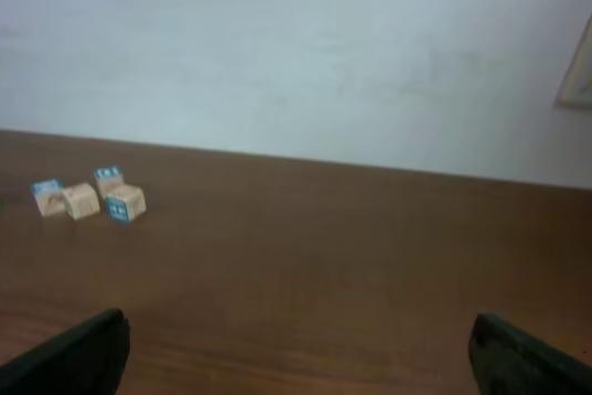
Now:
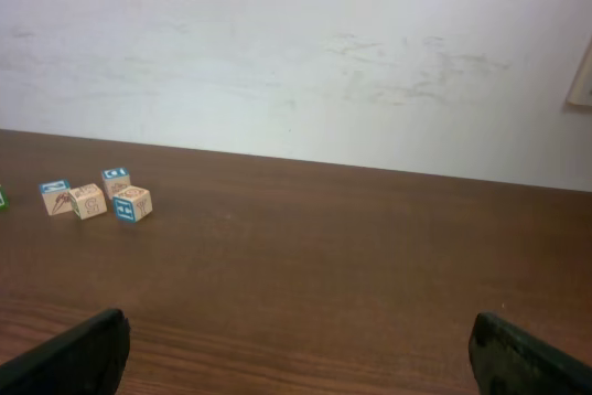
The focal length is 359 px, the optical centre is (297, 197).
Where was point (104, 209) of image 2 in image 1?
[97, 208]
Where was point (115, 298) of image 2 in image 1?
[109, 299]
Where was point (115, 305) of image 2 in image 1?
[113, 305]
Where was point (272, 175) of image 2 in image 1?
[266, 174]
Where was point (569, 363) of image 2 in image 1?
on the gripper
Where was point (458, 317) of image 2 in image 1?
[449, 314]
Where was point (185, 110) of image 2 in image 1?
[179, 109]
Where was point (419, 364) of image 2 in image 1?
[411, 362]
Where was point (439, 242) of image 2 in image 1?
[431, 240]
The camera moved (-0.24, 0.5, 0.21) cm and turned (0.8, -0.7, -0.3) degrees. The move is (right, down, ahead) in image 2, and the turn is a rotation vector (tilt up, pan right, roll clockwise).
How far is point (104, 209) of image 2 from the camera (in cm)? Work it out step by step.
Same point in image 1: (97, 208)
Lens distortion: small
Corrected for the turn = (97, 208) rotated by (-0.8, 0.7, 0.3) degrees = (103, 212)
Parallax in y = 212 − 209 = 3 px, too small to triangulate
Estimated depth ≈ 44.4 cm
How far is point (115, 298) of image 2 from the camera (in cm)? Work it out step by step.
Same point in image 1: (109, 299)
Lens distortion: small
Corrected for the turn = (109, 299) rotated by (-0.8, 0.7, 0.3) degrees = (113, 303)
Parallax in y = 303 − 298 = 5 px, too small to triangulate
Estimated depth ≈ 32.8 cm
